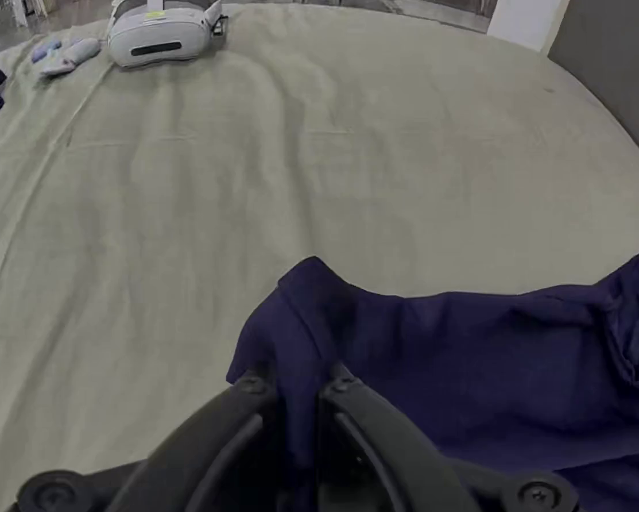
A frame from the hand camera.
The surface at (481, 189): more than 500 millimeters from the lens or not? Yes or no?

no

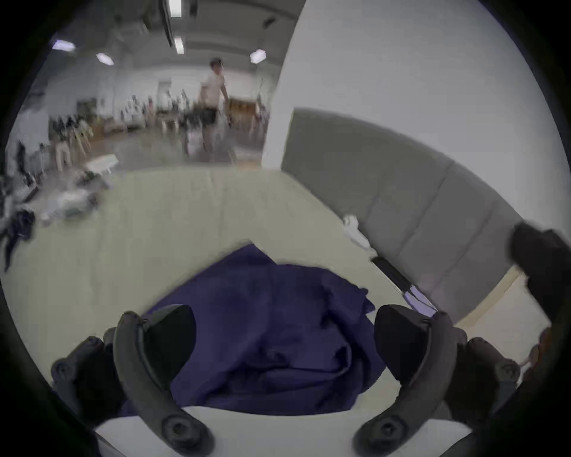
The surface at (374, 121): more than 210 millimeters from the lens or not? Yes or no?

yes

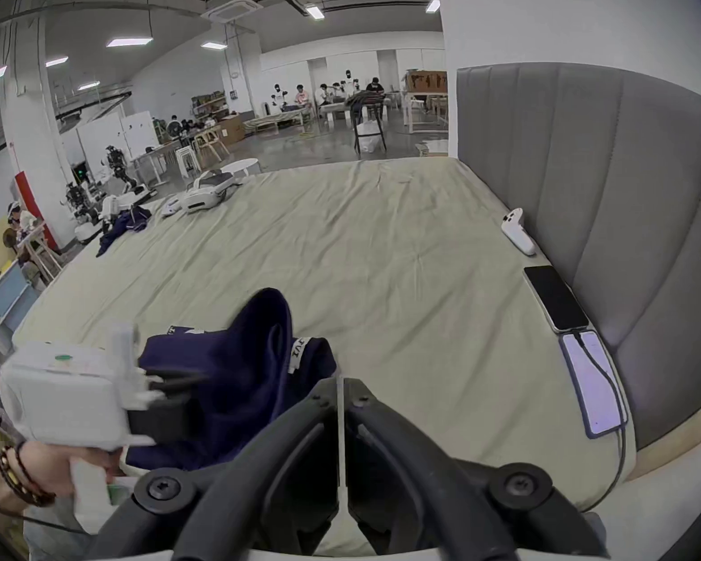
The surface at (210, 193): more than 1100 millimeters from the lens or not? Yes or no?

no

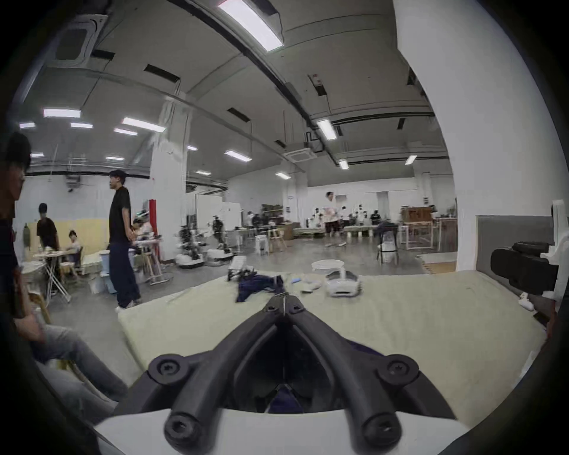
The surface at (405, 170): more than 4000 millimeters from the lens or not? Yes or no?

yes

